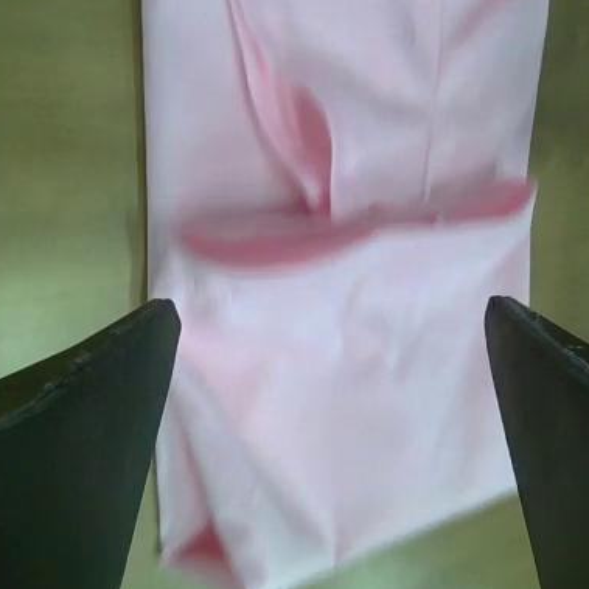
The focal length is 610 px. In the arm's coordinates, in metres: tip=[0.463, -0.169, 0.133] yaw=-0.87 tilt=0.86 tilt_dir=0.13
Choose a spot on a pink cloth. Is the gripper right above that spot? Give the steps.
Pink cloth: pixel (347, 14)
Where the gripper would land: (177, 229)
Error right in the picture ≈ 0.078 m
Error up in the picture ≈ 0.087 m
Picture right, in the arm's axes = (cos(yaw), sin(yaw)) = (cos(-0.87), sin(-0.87)) = (0.645, -0.764)
Picture up, in the arm's axes = (-sin(yaw), cos(yaw)) = (0.764, 0.645)
Move = error right * picture right + error up * picture up = 0.078 * (0.645, -0.764) + 0.087 * (0.764, 0.645) = (0.117, -0.003) m
Goal = tip + move = (0.463, -0.169) + (0.117, -0.003) = (0.580, -0.172) m
Distance to move = sqrt(0.117^2 + (-0.003)^2) = 0.117 m
Lined up (within 0.02 m)? 0.117 >= 0.02, so no
